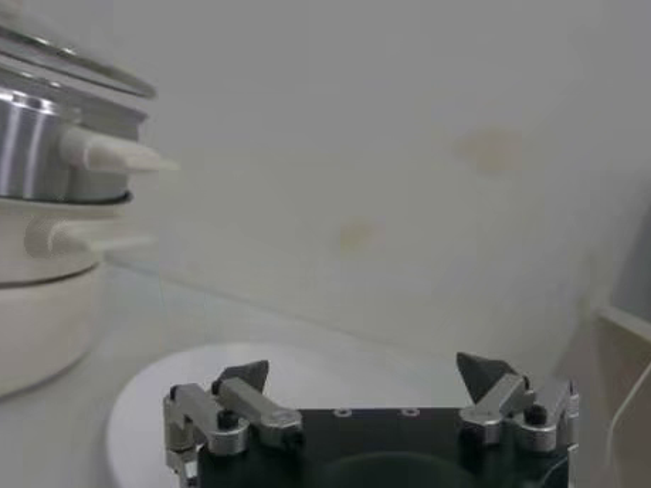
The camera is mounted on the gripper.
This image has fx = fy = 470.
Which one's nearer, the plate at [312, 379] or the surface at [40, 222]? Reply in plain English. It's the surface at [40, 222].
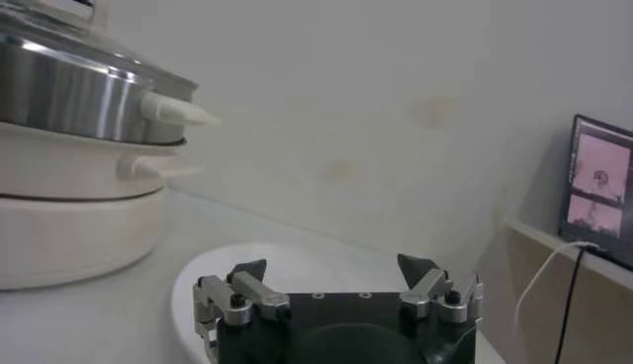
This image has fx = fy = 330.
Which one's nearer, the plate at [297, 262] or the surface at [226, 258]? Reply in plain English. It's the surface at [226, 258].
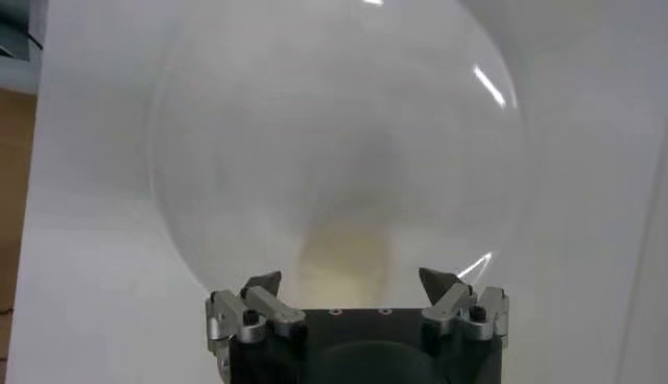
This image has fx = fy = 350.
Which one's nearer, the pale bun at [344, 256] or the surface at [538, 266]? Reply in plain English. It's the pale bun at [344, 256].
